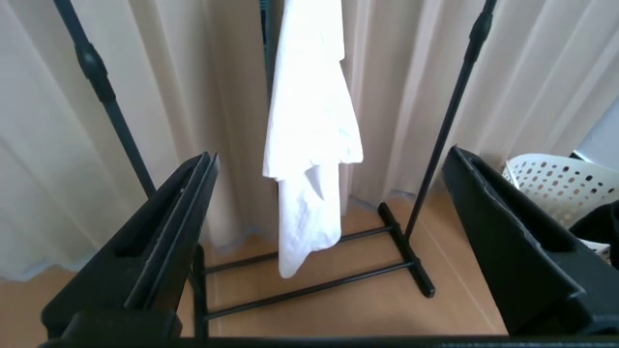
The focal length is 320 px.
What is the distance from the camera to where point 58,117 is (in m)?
0.738

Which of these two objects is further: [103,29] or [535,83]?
[535,83]

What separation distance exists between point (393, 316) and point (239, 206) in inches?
24.96

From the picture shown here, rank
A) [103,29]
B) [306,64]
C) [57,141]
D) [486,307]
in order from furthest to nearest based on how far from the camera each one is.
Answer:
[486,307]
[57,141]
[103,29]
[306,64]

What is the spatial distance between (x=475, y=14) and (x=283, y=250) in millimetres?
783

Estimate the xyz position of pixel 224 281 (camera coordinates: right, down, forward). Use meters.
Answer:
(-0.289, 0.374, 1.102)

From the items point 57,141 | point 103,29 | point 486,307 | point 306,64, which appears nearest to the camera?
point 306,64

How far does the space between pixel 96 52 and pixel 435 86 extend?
0.901 meters

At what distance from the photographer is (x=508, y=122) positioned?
1.202 metres

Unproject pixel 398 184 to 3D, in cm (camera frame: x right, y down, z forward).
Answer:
(38.5, 4.0, 133.7)

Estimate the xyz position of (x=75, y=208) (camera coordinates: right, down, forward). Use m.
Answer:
(-0.695, 0.101, 0.937)

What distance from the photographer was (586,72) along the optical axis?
3.646ft

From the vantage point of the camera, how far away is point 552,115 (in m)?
1.242

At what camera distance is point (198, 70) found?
2.405 ft

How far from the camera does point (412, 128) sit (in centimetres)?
113.1

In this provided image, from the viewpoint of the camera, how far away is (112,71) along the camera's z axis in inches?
26.79

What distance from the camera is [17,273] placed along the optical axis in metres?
1.059

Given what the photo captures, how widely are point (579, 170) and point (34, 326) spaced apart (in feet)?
6.152

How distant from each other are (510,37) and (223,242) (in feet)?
3.740

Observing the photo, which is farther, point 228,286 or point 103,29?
point 228,286

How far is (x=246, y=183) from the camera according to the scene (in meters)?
1.062

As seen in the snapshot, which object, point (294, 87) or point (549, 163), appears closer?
point (294, 87)

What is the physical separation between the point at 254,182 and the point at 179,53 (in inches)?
18.72
